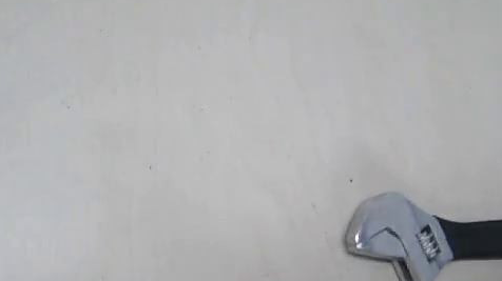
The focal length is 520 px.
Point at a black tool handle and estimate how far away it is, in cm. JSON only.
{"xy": [478, 239], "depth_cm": 28.6}
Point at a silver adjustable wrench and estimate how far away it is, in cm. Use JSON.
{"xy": [389, 228], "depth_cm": 26.2}
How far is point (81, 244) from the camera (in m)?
0.202
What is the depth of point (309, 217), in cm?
25.3
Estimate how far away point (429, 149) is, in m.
0.303
